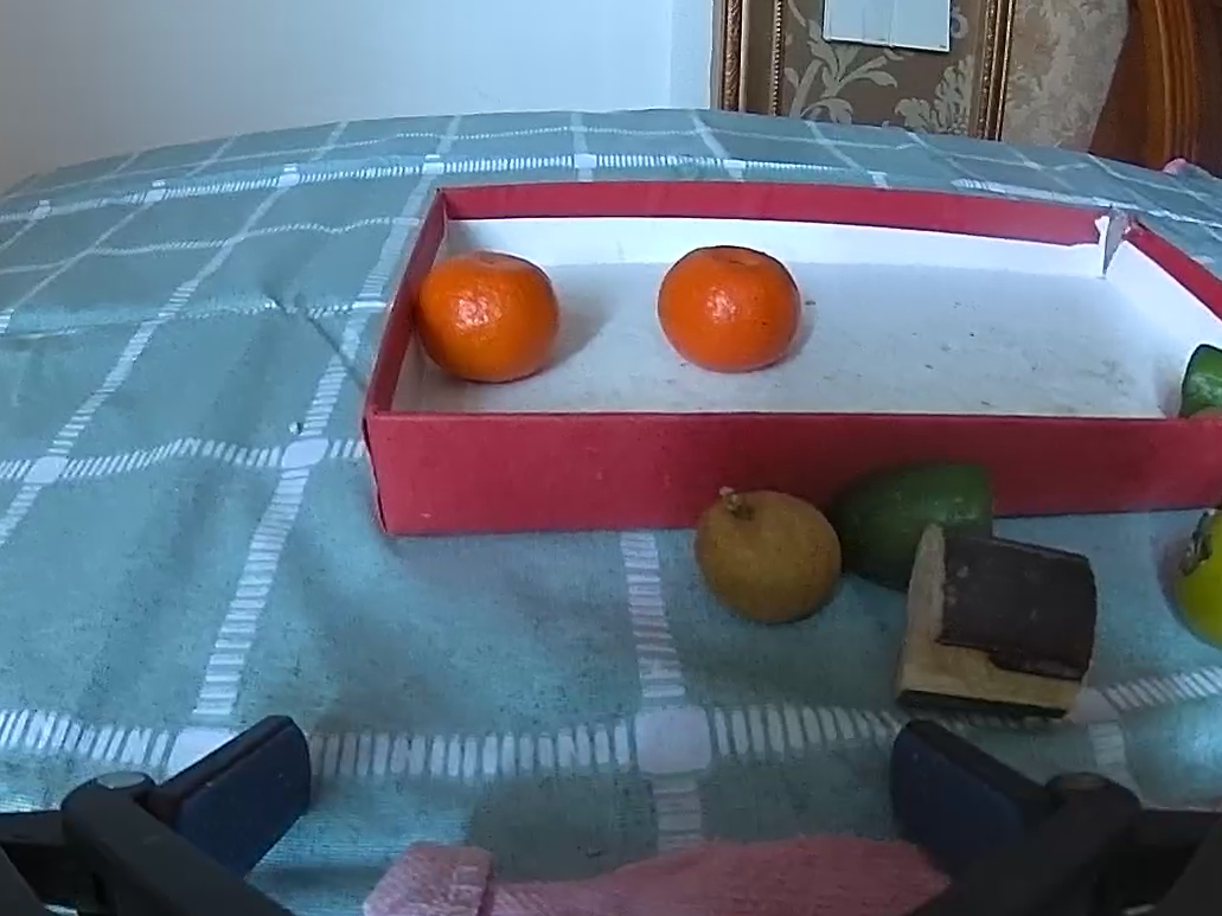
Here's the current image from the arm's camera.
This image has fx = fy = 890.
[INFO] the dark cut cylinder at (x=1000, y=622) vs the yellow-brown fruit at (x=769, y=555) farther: the yellow-brown fruit
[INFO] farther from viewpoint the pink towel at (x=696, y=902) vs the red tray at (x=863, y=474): the red tray
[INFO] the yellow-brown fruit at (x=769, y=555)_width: 3.1 cm
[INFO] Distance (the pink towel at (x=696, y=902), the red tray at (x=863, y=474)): 11.5 cm
